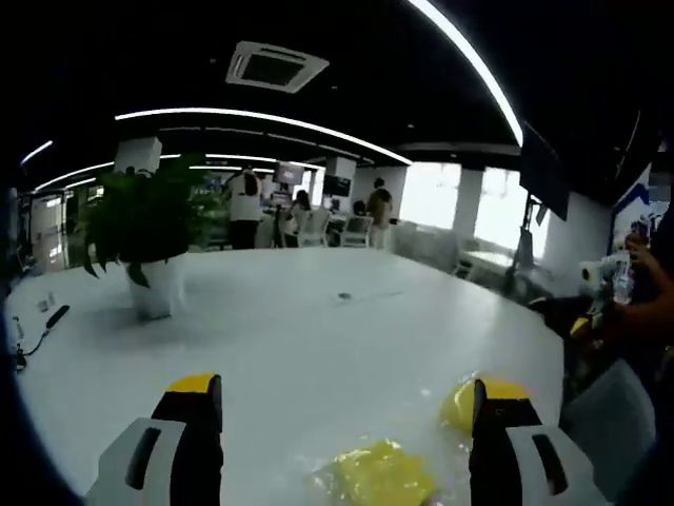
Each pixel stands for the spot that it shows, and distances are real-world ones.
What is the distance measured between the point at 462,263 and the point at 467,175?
308.8 centimetres

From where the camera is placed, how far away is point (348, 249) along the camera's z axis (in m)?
1.273

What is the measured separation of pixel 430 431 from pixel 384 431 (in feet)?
0.199

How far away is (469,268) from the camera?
221.7 cm

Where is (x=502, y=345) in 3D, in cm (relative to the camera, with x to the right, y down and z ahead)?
(38.2, 17.3, 43.6)

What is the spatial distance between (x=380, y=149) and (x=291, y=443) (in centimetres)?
531.0

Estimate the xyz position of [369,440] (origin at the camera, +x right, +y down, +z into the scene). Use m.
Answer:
(0.024, 0.192, 0.208)

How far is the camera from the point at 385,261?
1.111m

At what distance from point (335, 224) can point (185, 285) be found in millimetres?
3289

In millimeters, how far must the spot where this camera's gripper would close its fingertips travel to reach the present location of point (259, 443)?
172

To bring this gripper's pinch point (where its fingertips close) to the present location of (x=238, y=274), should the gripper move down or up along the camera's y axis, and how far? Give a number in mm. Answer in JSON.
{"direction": "up", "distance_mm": 52}

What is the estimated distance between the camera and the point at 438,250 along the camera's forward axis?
123.6cm

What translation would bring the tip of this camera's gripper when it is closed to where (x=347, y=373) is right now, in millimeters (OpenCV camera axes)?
(1, 102, 198)

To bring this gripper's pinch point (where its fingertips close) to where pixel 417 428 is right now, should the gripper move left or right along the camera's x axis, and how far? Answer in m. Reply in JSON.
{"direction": "right", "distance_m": 0.091}

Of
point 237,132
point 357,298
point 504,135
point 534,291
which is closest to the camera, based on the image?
point 357,298

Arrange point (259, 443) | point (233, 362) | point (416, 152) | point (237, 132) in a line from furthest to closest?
point (416, 152) > point (237, 132) > point (233, 362) > point (259, 443)

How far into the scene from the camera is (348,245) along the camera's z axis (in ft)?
11.265

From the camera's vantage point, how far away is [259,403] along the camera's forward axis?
0.235 metres

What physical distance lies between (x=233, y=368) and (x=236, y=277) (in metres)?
0.401

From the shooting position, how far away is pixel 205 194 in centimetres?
37.8

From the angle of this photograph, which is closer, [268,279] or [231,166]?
[268,279]

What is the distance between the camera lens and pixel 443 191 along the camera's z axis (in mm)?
4613

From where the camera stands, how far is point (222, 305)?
0.451 meters

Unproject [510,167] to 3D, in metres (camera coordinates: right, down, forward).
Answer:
(3.334, -2.226, 3.286)

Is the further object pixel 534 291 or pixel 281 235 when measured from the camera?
pixel 281 235

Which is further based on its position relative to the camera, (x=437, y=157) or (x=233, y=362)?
(x=437, y=157)

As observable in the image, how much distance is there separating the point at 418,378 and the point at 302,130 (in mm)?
5337
